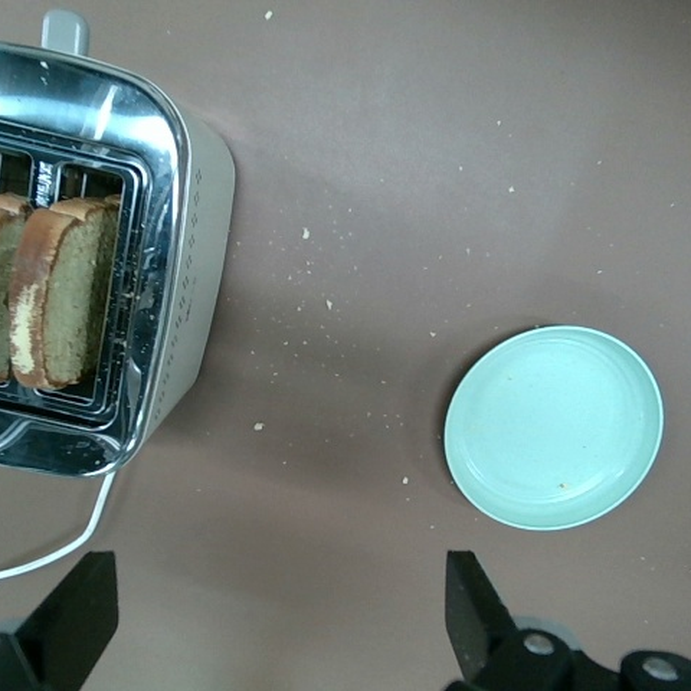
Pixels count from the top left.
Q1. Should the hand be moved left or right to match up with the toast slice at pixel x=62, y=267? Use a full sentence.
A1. With the gripper as reference, the toast slice at pixel x=62, y=267 sits to the left.

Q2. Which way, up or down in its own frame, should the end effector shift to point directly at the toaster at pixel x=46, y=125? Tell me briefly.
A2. Move the gripper up.

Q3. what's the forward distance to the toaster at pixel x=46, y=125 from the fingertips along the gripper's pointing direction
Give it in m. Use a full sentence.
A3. The approach depth from the fingertips to the toaster at pixel x=46, y=125 is about 0.151 meters.

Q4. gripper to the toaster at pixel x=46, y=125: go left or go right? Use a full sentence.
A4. To line up with the toaster at pixel x=46, y=125, the gripper must shift left.

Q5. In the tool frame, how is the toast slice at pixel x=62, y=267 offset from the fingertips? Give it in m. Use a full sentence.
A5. The gripper should go 0.122 meters to the left, 0.095 meters up and 0.130 meters forward.

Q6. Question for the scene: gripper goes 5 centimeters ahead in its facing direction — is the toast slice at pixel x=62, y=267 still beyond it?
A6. yes

